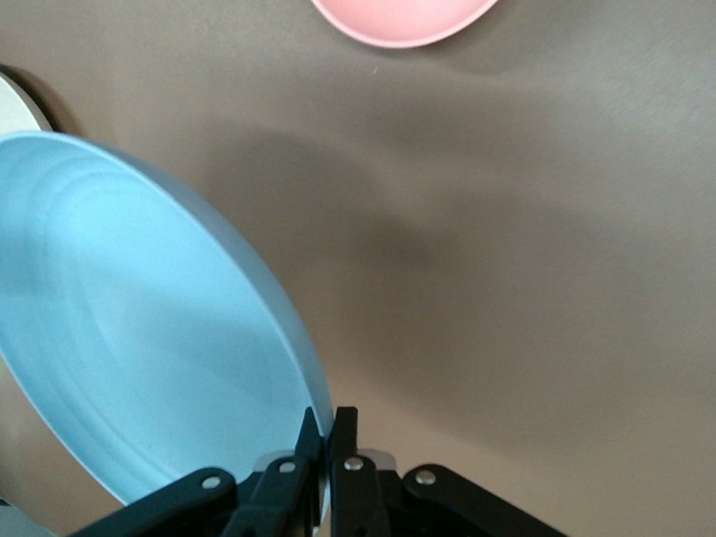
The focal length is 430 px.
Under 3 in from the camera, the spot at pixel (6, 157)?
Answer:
Nope
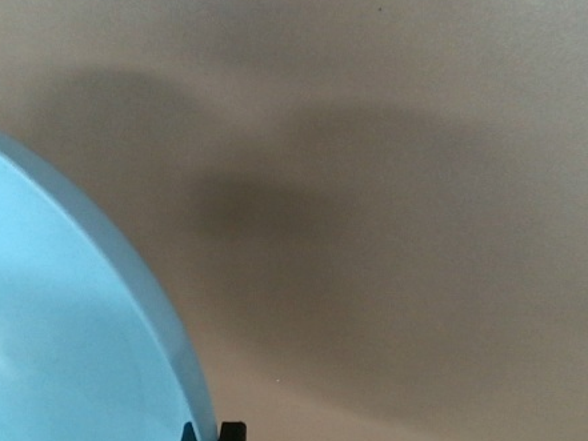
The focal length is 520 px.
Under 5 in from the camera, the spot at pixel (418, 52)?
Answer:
Nope
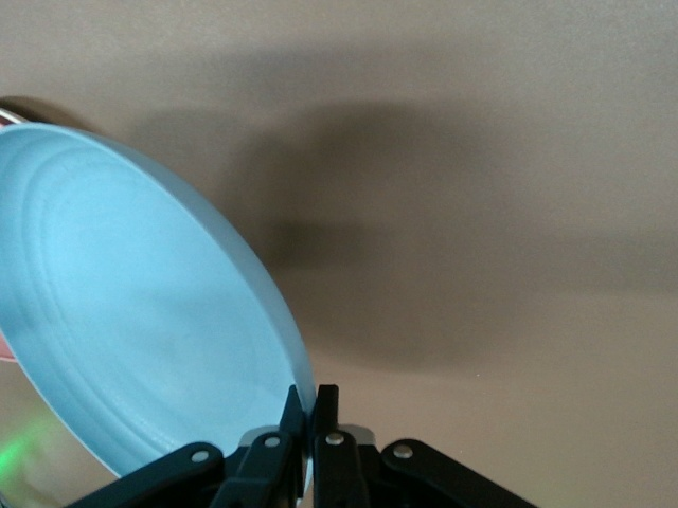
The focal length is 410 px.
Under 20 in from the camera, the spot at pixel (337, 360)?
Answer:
Yep
